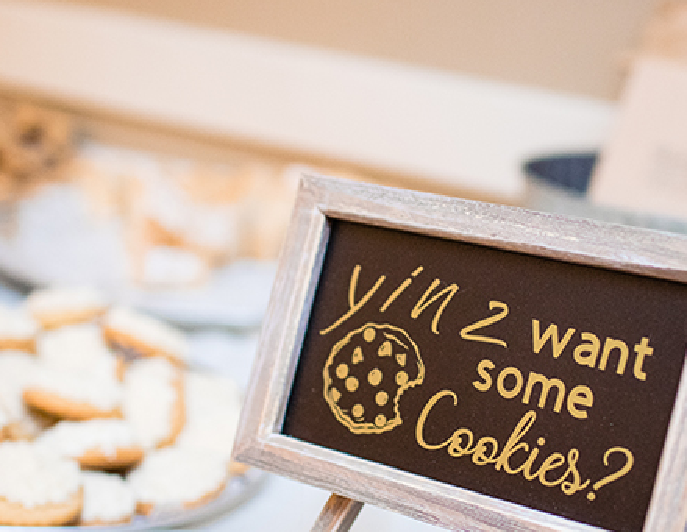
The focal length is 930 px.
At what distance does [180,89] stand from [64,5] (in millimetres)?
388

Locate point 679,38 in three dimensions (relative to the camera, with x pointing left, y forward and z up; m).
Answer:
(-0.46, 1.34, 0.31)

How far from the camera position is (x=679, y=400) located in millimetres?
508

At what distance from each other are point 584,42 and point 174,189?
2.57 ft

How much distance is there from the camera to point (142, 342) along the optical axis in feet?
3.63

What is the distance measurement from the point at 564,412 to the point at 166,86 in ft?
5.78

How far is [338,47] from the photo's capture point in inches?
77.9

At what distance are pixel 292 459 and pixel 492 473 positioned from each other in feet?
0.43

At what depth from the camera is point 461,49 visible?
6.07 ft

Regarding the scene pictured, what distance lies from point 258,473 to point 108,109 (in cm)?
153

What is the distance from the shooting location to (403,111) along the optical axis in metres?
1.91

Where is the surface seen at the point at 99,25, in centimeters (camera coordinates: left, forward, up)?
(57, 220, 56)

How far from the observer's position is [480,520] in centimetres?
55

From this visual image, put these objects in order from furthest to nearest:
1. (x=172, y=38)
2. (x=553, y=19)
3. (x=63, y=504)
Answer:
(x=172, y=38) → (x=553, y=19) → (x=63, y=504)

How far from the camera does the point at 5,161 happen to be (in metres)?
1.82

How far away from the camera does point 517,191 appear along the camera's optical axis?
1.84 m

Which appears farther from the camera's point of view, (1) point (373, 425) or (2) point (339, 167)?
(2) point (339, 167)

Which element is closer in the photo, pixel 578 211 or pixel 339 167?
pixel 578 211

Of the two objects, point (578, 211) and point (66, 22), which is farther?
point (66, 22)

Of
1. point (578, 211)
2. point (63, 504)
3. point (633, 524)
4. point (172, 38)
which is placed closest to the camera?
point (633, 524)

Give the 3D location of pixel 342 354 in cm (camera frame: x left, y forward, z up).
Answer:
(0, 61, -6)

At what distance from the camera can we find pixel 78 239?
148cm

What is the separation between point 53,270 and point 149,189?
0.80 ft
